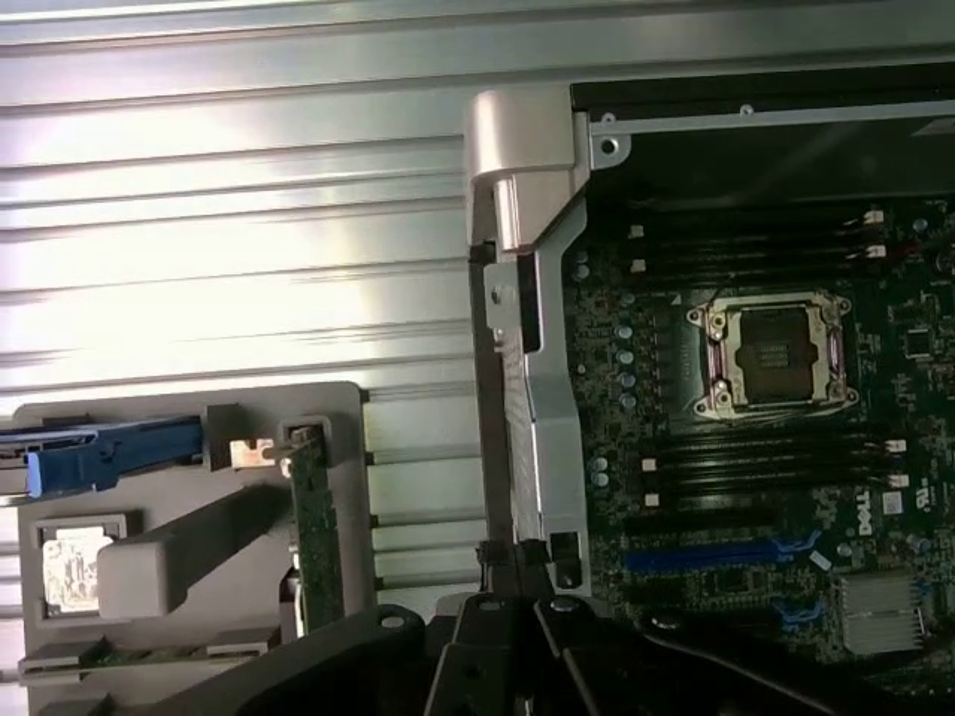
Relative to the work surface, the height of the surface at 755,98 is 16.3 cm.
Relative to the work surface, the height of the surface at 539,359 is 15.1 cm.
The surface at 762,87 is 16.3 cm above the work surface.
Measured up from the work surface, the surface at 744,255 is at 1.6 cm.
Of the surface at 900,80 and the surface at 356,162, the surface at 900,80 is higher.
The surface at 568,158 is 16.6 cm above the work surface.
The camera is 37.1 cm above the work surface.
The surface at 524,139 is 16.5 cm above the work surface.
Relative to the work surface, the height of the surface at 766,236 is 1.6 cm.
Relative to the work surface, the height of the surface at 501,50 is 0.0 cm.
